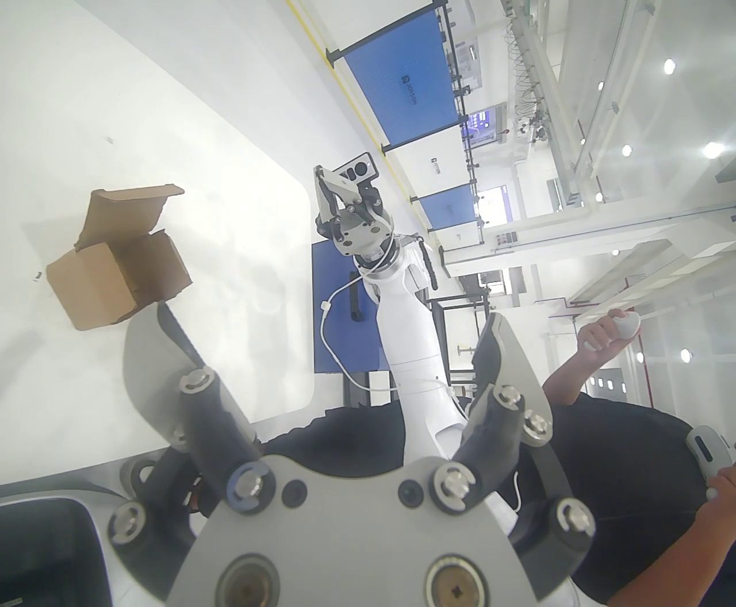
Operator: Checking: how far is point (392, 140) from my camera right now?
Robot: approximately 3.7 m
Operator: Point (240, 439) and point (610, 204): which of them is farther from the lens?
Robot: point (610, 204)
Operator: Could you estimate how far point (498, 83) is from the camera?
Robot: approximately 4.9 m
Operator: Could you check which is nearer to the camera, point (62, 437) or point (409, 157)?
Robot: point (62, 437)
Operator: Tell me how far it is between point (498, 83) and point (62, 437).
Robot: approximately 6.9 m
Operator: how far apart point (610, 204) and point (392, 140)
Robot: approximately 4.4 m
